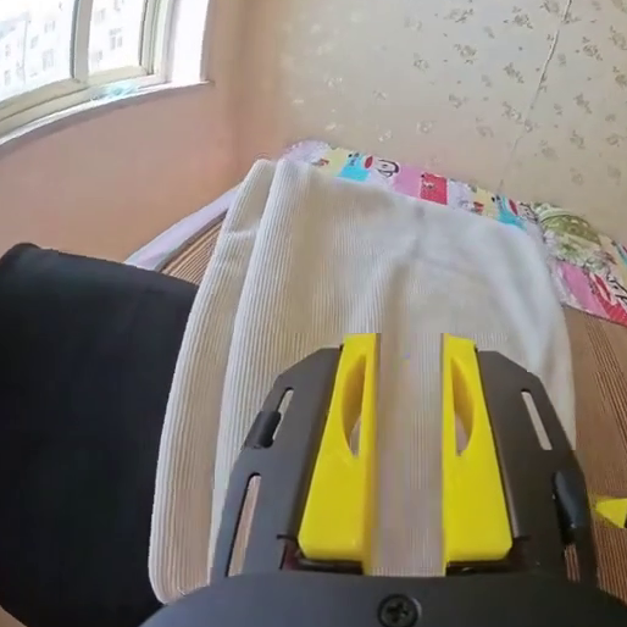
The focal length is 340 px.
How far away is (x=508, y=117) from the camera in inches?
50.25

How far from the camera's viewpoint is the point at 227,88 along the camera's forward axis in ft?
5.105

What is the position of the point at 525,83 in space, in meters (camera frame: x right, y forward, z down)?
(0.855, 1.153, -1.072)

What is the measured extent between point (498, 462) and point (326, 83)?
1874 millimetres

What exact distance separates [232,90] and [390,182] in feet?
3.342

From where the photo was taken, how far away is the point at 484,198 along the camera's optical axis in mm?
1358

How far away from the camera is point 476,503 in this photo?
2.36 inches

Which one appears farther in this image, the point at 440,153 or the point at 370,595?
the point at 440,153

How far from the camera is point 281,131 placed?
1.761 meters

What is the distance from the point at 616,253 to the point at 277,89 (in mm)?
1883

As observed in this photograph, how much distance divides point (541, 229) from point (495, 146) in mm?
479

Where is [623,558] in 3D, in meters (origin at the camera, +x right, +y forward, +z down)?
(0.450, 0.288, 0.381)

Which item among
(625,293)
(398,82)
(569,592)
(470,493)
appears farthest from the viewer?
(398,82)

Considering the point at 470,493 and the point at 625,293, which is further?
the point at 625,293

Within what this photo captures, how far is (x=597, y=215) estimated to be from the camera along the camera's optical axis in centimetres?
129.4

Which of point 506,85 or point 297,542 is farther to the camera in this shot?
point 506,85

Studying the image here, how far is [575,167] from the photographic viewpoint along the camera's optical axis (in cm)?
123.9

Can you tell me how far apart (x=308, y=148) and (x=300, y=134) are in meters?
0.274

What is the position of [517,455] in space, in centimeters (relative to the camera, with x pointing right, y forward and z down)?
(4.7, 6.6, 3.4)

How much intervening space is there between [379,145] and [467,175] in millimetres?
464

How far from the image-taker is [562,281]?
3.002ft

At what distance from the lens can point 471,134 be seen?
140.0 centimetres

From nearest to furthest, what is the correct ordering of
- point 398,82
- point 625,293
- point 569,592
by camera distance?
point 569,592 → point 625,293 → point 398,82
